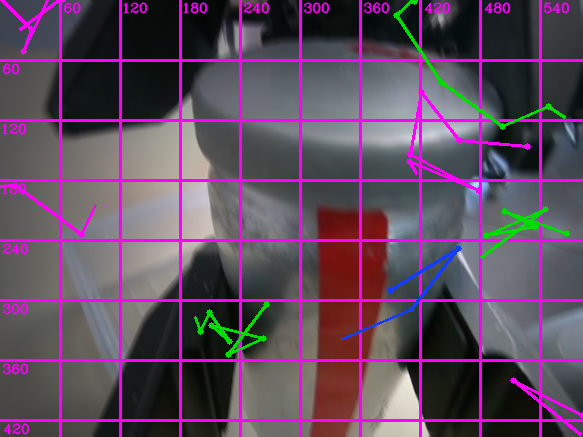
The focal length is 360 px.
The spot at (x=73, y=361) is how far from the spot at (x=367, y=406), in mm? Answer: Straight line: 179 mm.
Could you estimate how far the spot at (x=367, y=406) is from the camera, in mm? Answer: 78 mm, roughly.
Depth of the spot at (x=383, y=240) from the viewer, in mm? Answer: Somewhere near 53 mm.
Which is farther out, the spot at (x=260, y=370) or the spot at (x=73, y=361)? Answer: The spot at (x=73, y=361) sits farther back.
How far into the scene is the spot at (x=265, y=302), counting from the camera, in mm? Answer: 62 mm or so.
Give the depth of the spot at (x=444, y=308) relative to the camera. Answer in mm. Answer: Approximately 64 mm.
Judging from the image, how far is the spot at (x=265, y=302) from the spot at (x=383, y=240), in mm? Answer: About 23 mm, straight-line.
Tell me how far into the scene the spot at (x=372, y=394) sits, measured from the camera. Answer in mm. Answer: 75 mm from the camera.
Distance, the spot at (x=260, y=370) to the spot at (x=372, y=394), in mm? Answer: It comes to 24 mm.
